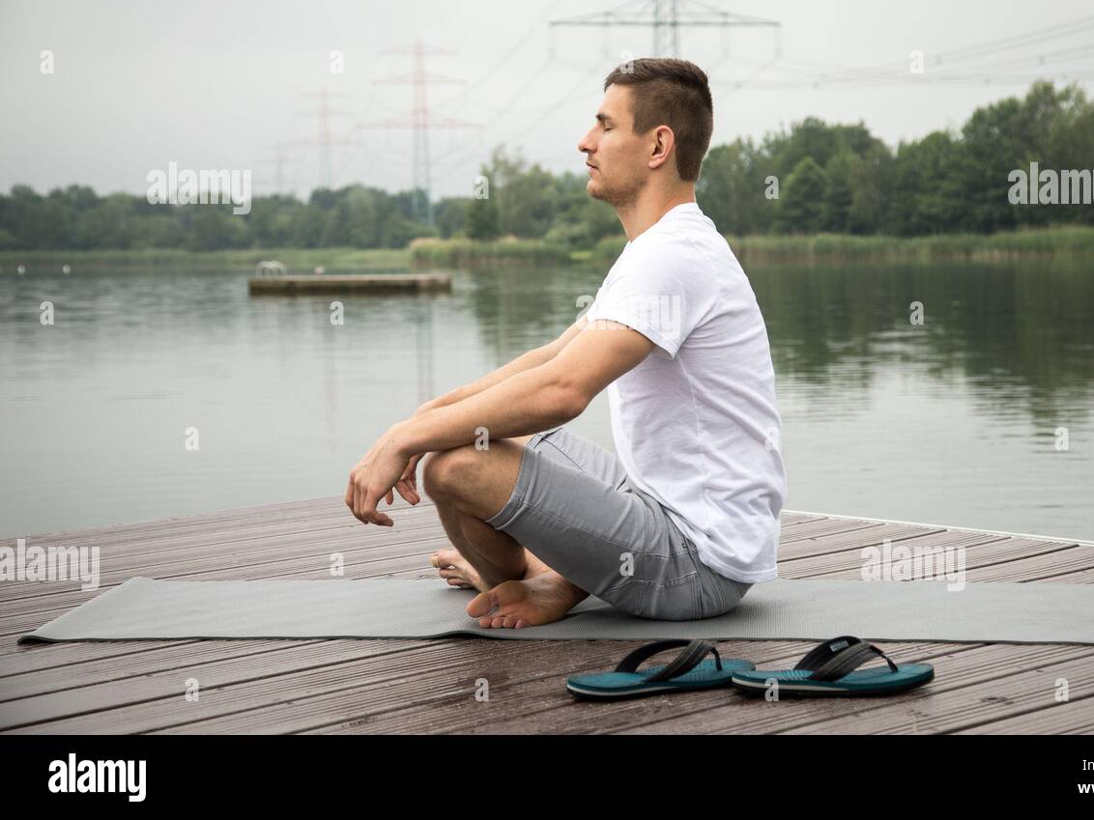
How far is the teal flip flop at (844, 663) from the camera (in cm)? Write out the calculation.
Endpoints: (732, 676), (934, 671)
Actual size: about 38.7 cm
Apparent size = sqrt((934 - 732)^2 + (676 - 671)^2) = 202 px
Focal length: about 1270 px
Distance = focal length * actual size / apparent size = 1270 * 38.7 / 202 = 243.3 cm
